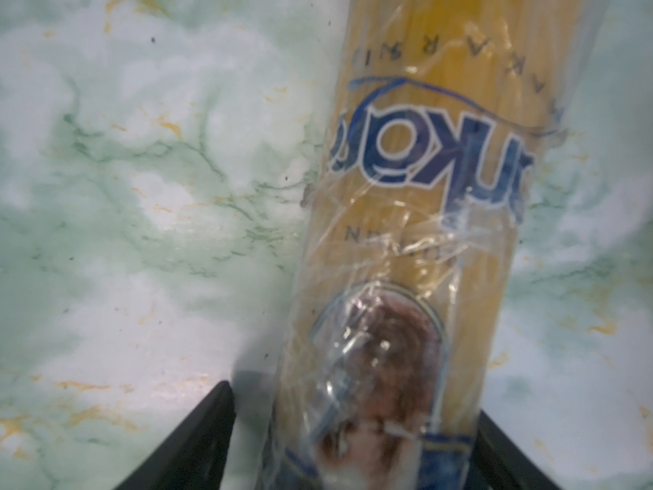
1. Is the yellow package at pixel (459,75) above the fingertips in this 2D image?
Yes.
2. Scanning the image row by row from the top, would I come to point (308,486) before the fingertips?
No.
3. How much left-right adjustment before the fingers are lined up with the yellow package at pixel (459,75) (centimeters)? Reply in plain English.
The side-to-side move that centers the gripper on the yellow package at pixel (459,75) is 3 centimeters right.
